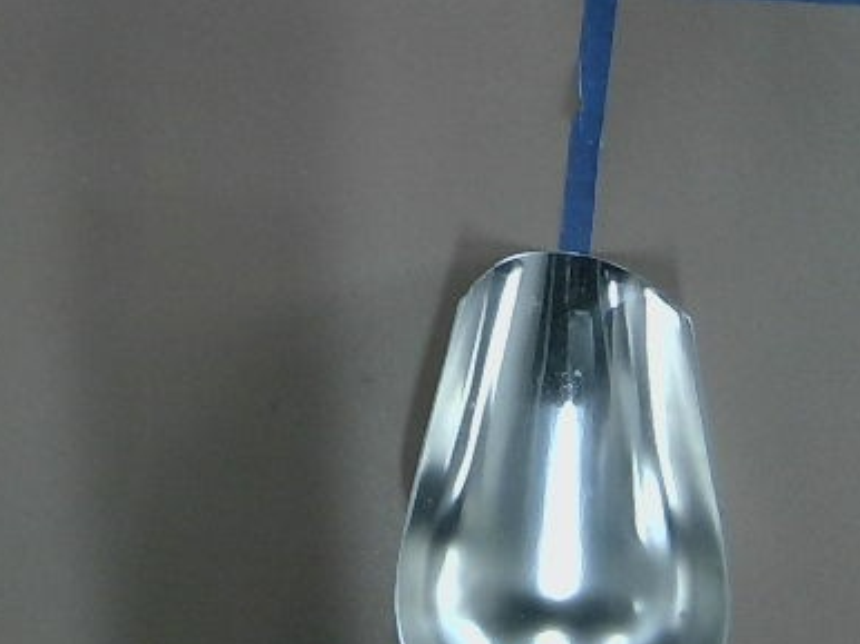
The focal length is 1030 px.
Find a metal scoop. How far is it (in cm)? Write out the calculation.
Position in the image: (562, 573)
Endpoints: (415, 480), (711, 480)
Span in the image = 711 - 415 = 296 px
True span ~ 9.0 cm
Distance = focal length * true span / span in the image = 1030 * 9.0 / 296 = 31.3 cm
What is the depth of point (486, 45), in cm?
32.9
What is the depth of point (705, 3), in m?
0.320
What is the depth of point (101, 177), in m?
0.346
